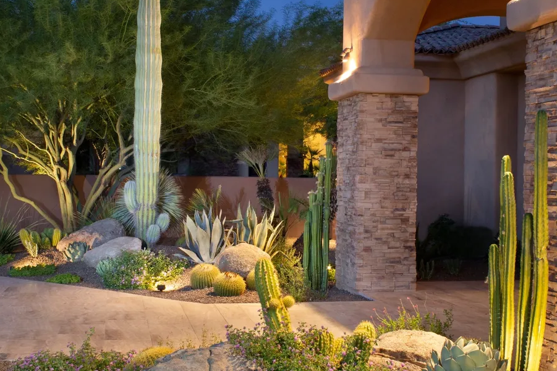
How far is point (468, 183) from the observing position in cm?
1427

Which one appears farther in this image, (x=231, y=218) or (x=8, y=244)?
(x=231, y=218)

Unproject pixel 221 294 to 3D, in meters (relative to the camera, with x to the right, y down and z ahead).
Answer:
(-0.81, 1.55, 10.08)

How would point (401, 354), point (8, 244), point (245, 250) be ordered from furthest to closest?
point (8, 244), point (245, 250), point (401, 354)

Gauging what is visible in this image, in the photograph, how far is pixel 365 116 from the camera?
10085 mm

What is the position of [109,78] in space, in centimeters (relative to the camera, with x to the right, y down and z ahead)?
(-320, -203, 1369)

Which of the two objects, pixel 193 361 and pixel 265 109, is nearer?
pixel 193 361

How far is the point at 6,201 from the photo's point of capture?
17.1 m

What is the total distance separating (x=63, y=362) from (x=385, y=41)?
6522mm

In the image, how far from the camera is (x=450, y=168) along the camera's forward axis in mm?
14455

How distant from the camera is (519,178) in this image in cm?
1306

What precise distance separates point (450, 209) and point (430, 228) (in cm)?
113

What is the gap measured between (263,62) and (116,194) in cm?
446

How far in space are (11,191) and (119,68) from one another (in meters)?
4.77

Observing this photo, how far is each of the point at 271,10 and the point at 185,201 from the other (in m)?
5.17

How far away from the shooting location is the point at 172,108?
15255 mm

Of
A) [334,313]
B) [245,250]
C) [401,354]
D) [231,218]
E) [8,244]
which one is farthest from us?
[231,218]

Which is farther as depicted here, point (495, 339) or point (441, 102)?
point (441, 102)

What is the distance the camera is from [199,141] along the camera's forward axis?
18105mm

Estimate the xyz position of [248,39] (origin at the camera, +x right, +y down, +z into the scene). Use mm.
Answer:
(-679, -3350, 16488)

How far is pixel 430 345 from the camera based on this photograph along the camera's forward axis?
5.87 meters

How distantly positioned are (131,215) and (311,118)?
816 cm

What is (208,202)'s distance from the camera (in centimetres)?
1650
